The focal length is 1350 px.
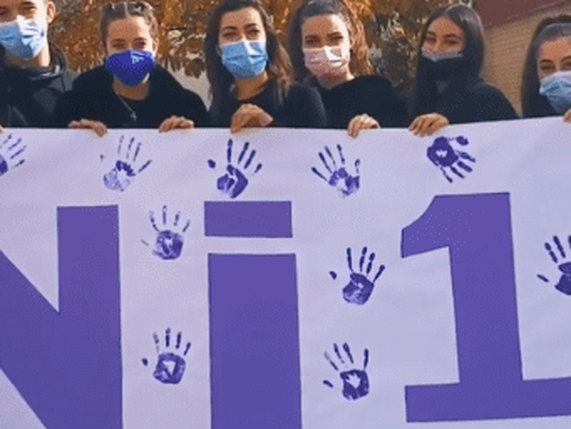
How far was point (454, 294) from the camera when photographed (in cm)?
463

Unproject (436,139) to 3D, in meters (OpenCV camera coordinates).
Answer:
(0.54, -0.26, 4.77)

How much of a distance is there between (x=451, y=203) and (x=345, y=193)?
374mm

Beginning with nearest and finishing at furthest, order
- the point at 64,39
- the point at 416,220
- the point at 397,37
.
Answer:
the point at 416,220, the point at 64,39, the point at 397,37

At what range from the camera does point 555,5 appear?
22301 mm

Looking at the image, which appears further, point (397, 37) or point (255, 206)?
point (397, 37)

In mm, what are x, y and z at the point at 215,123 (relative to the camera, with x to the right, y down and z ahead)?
(-256, -335, 4985)

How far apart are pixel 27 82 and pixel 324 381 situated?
1.53m

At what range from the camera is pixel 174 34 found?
61.3ft

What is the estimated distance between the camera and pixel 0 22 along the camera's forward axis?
4834 millimetres

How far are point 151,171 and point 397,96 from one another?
0.99 metres

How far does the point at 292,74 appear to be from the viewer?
5062 millimetres

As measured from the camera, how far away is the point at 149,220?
186 inches

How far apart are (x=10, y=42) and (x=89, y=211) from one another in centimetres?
69

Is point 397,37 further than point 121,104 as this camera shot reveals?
Yes

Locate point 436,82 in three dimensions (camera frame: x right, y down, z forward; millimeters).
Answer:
(568, -494, 5048)

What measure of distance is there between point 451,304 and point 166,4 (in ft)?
40.9

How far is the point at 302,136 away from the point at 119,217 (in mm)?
696

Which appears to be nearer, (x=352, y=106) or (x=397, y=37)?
(x=352, y=106)

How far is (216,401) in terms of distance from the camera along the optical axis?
4.52m

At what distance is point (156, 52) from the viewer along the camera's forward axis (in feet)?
16.6

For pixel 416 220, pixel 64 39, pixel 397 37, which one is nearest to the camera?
pixel 416 220

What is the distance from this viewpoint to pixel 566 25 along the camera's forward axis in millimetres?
4998
